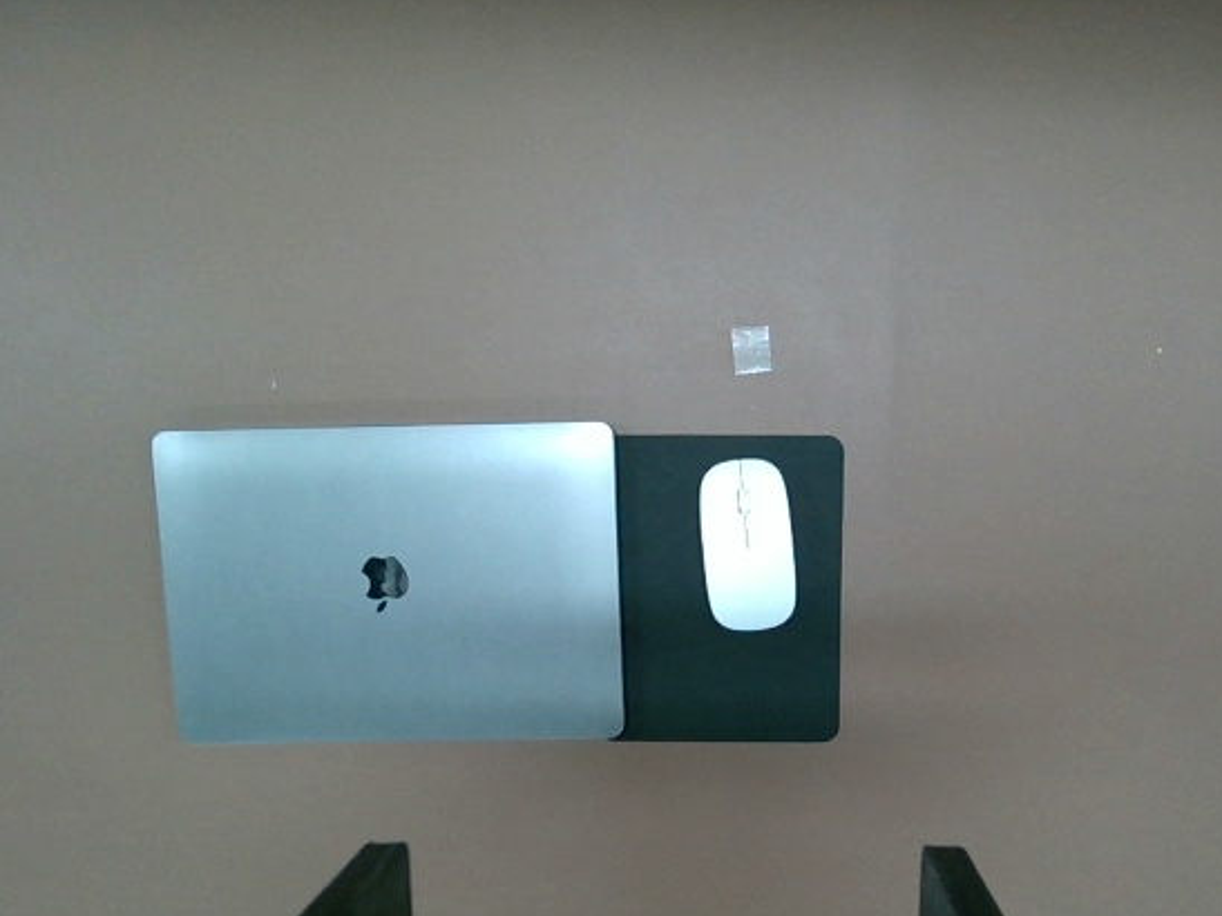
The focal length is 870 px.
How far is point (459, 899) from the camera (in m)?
0.607
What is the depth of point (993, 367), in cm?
55.9
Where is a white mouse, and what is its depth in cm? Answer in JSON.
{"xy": [747, 541], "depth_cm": 57.1}
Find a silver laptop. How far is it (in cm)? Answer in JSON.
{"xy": [389, 584], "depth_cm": 56.7}
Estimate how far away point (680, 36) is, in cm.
53.6
